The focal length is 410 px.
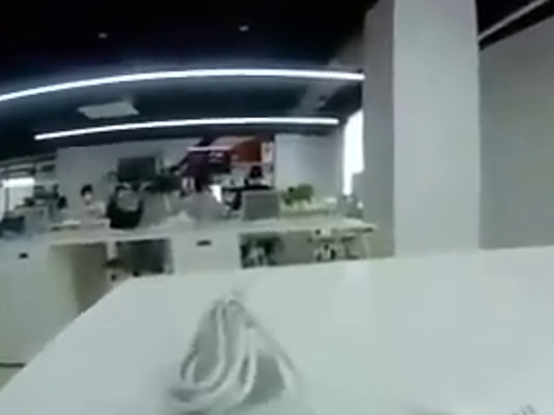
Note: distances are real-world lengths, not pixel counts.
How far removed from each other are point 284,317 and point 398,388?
0.255 metres

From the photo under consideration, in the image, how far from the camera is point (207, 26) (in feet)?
12.537

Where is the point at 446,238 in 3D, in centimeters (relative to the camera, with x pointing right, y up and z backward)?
(116.7, -21.0, -263.2)

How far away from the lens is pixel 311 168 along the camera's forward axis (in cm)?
521.8

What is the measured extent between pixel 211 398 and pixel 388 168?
2.557 meters

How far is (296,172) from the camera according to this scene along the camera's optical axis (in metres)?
5.215

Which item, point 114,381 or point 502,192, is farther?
point 502,192

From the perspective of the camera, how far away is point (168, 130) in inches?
203.75

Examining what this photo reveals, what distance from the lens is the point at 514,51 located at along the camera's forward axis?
3042 mm

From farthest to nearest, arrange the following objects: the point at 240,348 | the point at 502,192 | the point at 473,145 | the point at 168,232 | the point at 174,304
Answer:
1. the point at 502,192
2. the point at 473,145
3. the point at 168,232
4. the point at 174,304
5. the point at 240,348

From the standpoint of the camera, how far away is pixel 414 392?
279 mm

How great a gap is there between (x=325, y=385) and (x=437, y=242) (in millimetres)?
2535

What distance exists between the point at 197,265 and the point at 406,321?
1.772 meters

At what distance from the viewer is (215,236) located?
2.169 m

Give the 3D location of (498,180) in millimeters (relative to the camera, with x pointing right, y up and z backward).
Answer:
(2012, 280, -3335)

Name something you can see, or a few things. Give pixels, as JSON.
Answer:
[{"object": "coiled cable", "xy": [226, 359]}]

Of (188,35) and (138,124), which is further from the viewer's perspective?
(138,124)

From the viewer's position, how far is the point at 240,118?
519.4cm
